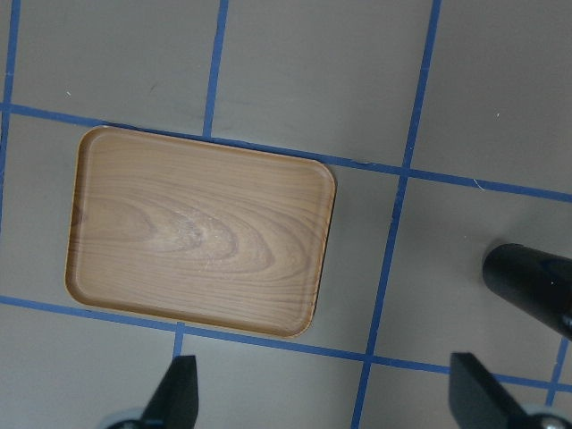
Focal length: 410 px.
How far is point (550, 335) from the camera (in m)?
0.53
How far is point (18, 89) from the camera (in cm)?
49.3
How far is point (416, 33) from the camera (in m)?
0.48
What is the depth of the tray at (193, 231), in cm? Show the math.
Real span ≈ 31.1 cm
Opposite edges: (72, 211), (323, 252)
Span in pixels = √((323 − 72)² + (252 − 211)²) = 254 px
Depth = focal length × real span ÷ span in pixels = 410 × 31.1 ÷ 254 = 50.2 cm
